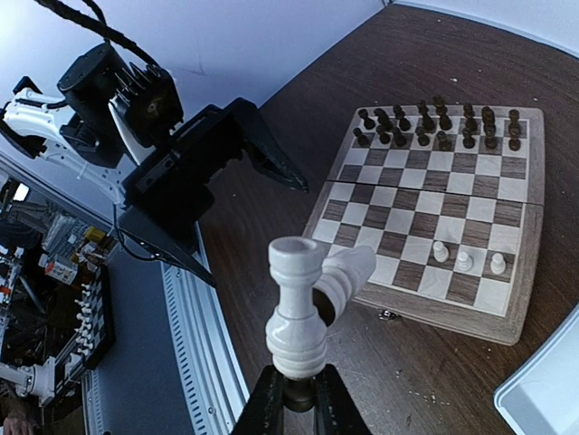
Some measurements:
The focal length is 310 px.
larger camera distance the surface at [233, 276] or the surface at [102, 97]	The surface at [233, 276]
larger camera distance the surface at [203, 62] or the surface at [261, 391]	The surface at [203, 62]
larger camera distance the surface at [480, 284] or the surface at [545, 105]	The surface at [545, 105]
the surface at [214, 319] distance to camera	46.2 centimetres
